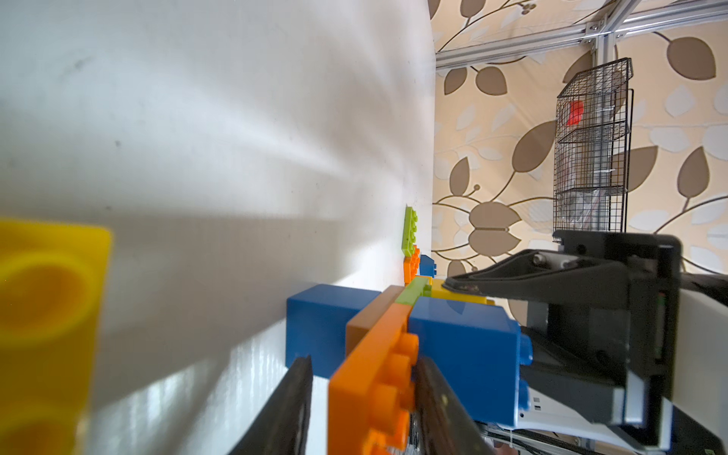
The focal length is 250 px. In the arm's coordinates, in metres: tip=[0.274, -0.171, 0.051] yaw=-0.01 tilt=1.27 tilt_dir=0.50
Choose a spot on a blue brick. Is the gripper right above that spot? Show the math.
Blue brick: at (319, 310)
Going straight down, the gripper lands at: (269, 352)
Gap right in the image: about 0.014 m
Gap up in the image: about 0.014 m
Image right, in the arm's axes = (cos(yaw), sin(yaw)) = (cos(-0.01), sin(-0.01)) = (1.000, -0.010)
Image up, in the arm's axes = (-sin(yaw), cos(yaw)) = (0.010, 1.000)
Move = gap right * image right + gap up * image up = 0.014 * (1.000, -0.010) + 0.014 * (0.010, 1.000) = (0.014, 0.014) m
New position = tip + move = (0.274, -0.171) + (0.014, 0.014) = (0.288, -0.157) m
Distance to move = sqrt(0.014^2 + 0.014^2) = 0.01980 m
Lined up (within 0.02 m)? 0.01980 < 0.02, so yes
